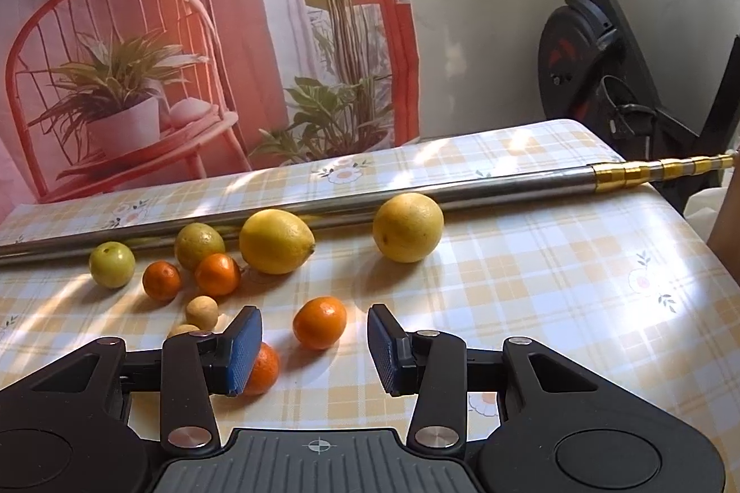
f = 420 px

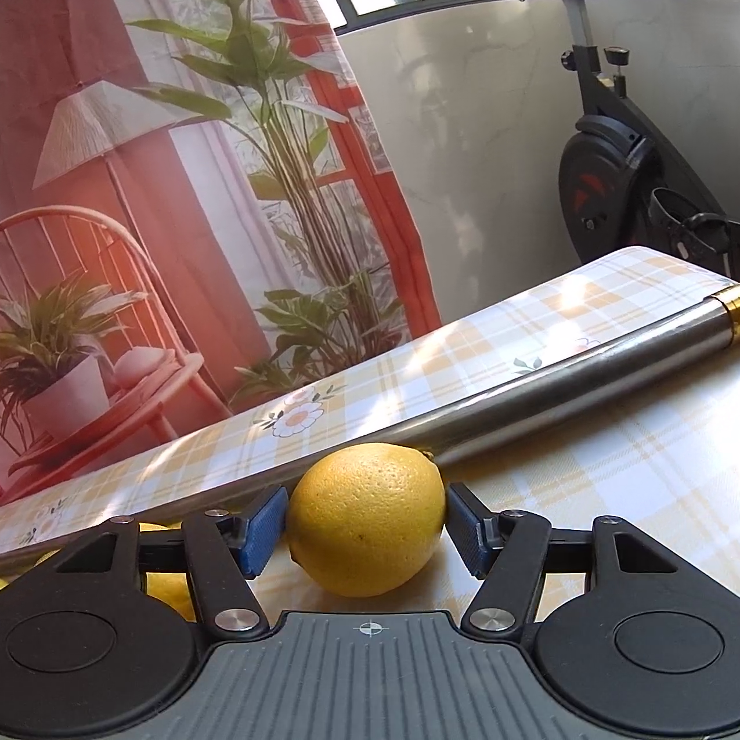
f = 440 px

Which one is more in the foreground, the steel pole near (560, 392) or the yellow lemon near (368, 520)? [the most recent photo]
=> yellow lemon
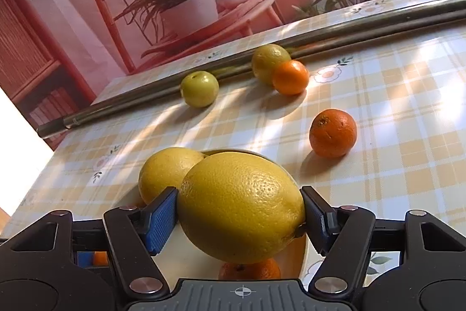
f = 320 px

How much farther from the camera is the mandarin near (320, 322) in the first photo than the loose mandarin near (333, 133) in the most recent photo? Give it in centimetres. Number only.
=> 5.0
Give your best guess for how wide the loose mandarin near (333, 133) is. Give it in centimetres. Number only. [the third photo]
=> 3.7
